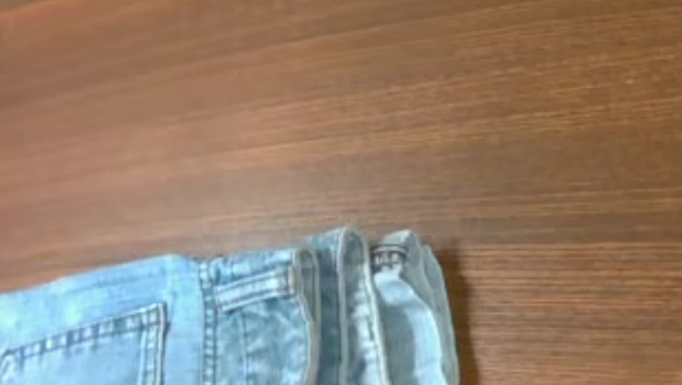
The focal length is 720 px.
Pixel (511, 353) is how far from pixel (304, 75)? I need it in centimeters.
Roughly 20.9 cm
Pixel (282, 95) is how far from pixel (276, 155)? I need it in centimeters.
Roughly 3.9 cm
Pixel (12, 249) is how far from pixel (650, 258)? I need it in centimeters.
Roughly 42.2 cm
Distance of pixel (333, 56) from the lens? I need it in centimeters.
Roughly 42.3 cm
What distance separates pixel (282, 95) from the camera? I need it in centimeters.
Roughly 43.4 cm
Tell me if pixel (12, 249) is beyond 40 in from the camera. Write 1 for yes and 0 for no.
0
